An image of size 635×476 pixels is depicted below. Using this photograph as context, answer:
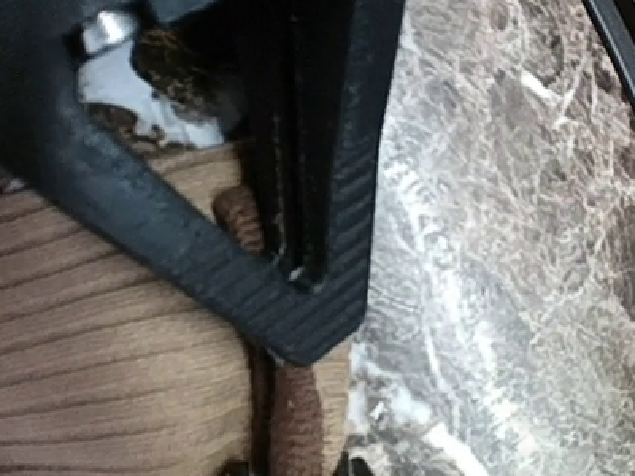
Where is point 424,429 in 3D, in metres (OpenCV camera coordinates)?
(0.023, 0.041, 0.111)

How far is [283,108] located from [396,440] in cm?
7.2

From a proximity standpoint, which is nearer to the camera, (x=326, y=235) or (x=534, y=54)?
(x=326, y=235)

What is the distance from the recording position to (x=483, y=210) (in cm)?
11.4

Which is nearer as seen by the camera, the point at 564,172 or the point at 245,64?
the point at 245,64

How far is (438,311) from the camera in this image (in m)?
0.11

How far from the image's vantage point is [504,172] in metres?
0.11

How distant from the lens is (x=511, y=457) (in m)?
0.12

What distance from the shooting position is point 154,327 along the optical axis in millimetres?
95

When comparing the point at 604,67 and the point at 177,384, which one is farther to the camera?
the point at 604,67

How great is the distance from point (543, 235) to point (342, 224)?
0.06 m

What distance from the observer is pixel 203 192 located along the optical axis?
0.331 ft

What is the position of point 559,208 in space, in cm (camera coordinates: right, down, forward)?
(5.6, -0.6, 11.7)

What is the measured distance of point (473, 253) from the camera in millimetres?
113

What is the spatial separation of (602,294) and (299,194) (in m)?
0.08

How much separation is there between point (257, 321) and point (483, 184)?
0.06 m

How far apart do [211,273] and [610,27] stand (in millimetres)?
119

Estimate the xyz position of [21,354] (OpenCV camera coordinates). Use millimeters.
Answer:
(-57, 24, 94)

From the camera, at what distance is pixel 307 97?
75mm

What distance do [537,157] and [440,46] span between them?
33mm

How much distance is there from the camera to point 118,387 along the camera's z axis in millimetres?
94
